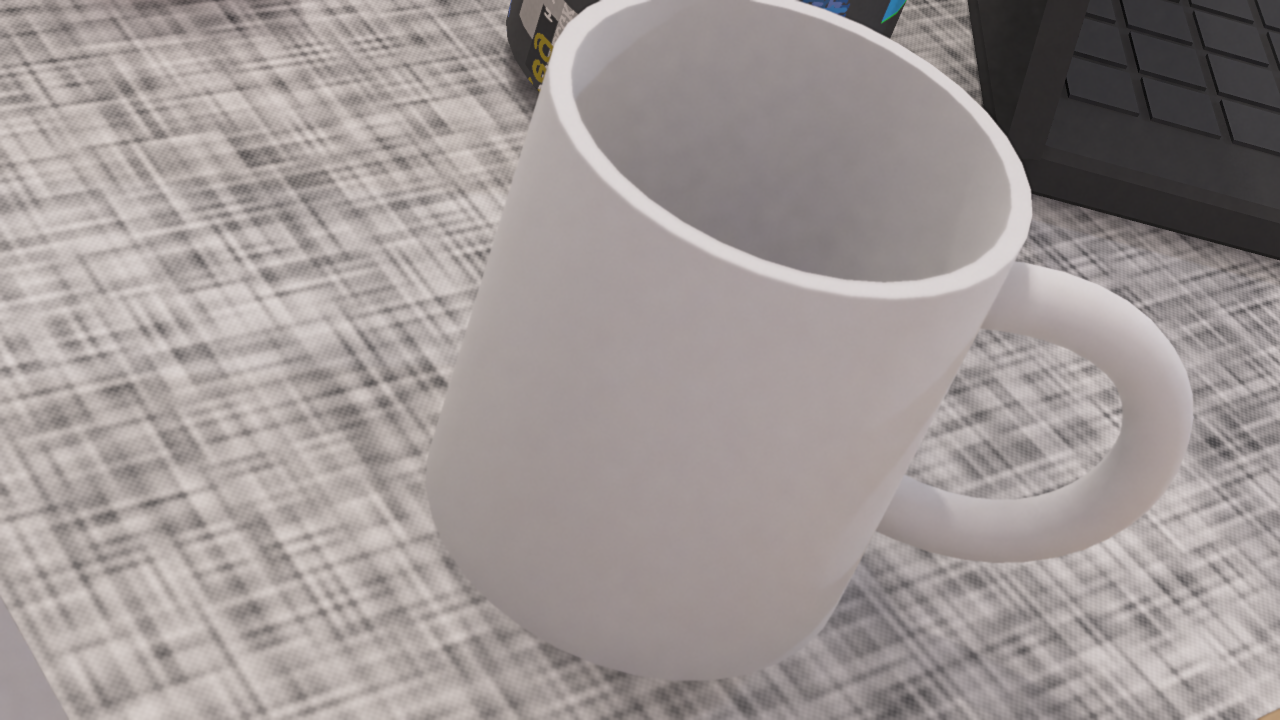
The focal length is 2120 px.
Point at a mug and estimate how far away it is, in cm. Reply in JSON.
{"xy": [730, 386], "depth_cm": 27.5}
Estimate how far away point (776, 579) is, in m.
0.302
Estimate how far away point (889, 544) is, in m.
0.348
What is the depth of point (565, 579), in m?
0.303
